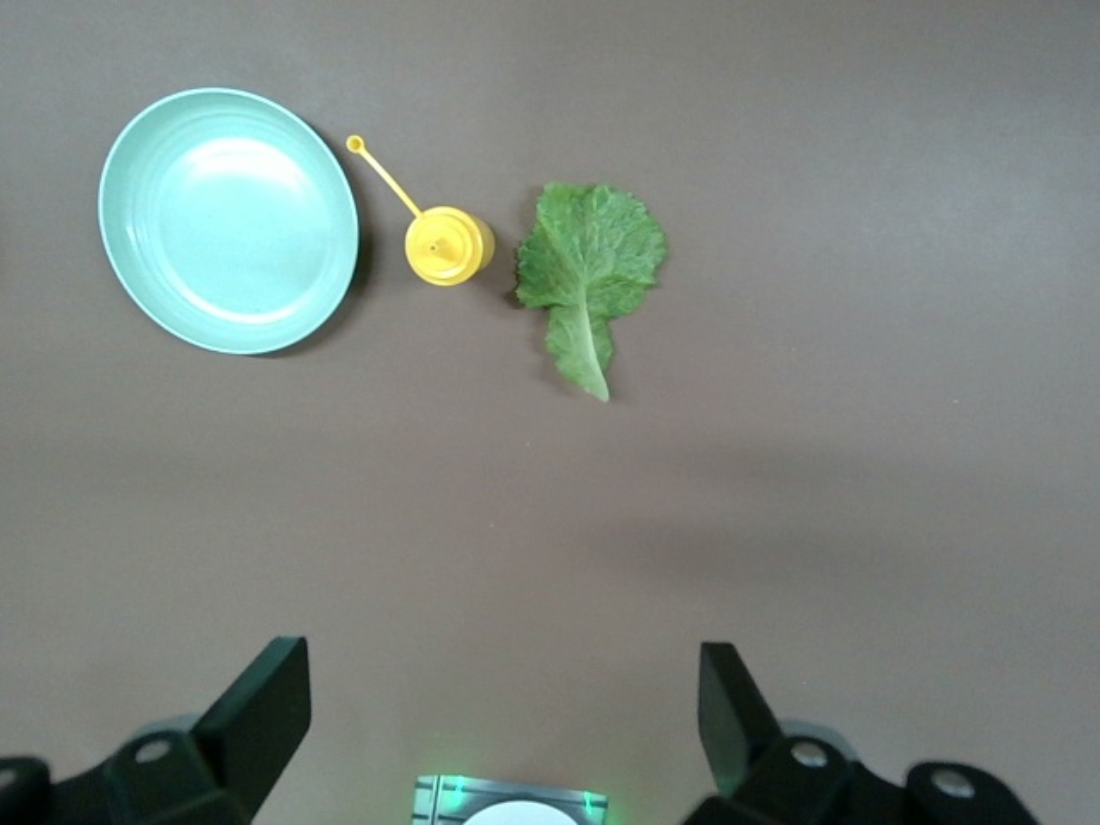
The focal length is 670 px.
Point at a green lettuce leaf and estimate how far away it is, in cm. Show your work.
Location: (590, 275)
Endpoints: (550, 355), (617, 191)
Span in the image = √((617 − 550)² + (355 − 191)²) = 177 px
Actual span ≈ 14.1 cm
Depth = focal length × actual span ÷ span in the image = 670 × 14.1 ÷ 177 = 53.4 cm
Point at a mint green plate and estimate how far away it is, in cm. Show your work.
Location: (229, 219)
Endpoints: (133, 300), (323, 142)
Span in the image = √((323 − 133)² + (300 − 142)²) = 247 px
Actual span ≈ 19.8 cm
Depth = focal length × actual span ÷ span in the image = 670 × 19.8 ÷ 247 = 53.7 cm
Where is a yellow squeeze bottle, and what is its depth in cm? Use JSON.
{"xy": [447, 246], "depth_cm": 39.6}
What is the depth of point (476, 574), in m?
0.617
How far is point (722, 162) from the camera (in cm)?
53.2
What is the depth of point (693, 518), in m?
0.607
